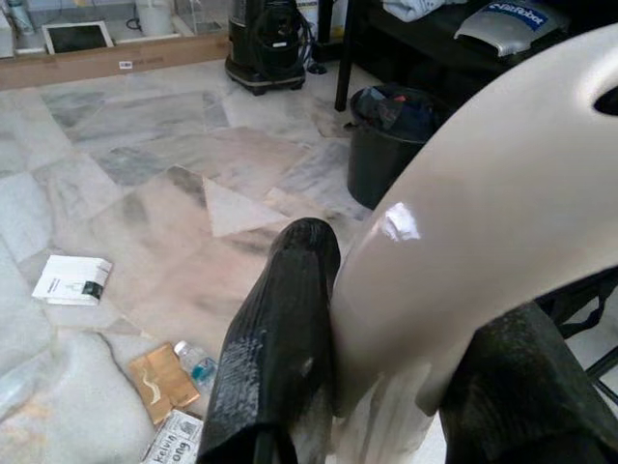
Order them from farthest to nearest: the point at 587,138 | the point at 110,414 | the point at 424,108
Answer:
the point at 424,108
the point at 110,414
the point at 587,138

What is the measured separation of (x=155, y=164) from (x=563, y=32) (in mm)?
1135

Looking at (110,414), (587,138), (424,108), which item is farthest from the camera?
(424,108)

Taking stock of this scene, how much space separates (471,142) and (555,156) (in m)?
0.014

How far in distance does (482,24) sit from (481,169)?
40.42 inches

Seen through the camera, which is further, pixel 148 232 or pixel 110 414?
pixel 148 232

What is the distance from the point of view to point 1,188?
1.083m

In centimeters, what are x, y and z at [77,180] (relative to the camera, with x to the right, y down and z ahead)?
(-67.2, -13.6, 113.0)

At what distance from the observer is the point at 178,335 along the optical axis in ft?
2.724

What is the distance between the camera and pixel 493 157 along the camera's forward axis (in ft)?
0.225

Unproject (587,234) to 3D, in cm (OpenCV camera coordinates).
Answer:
(4.5, 0.1, 6.2)

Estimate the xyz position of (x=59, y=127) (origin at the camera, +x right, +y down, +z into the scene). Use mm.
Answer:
(-838, -336, 1306)

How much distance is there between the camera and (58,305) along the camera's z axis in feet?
2.792

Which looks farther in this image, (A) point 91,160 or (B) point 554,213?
(A) point 91,160

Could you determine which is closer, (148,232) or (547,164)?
(547,164)

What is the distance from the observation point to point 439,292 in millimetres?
74

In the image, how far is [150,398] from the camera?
72.2 cm

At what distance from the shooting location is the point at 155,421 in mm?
704

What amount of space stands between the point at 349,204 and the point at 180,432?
722 mm

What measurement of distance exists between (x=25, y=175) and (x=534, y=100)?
54.13 inches

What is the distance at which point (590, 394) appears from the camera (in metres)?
0.072

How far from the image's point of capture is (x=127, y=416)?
28.27 inches

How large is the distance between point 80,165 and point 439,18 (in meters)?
1.092
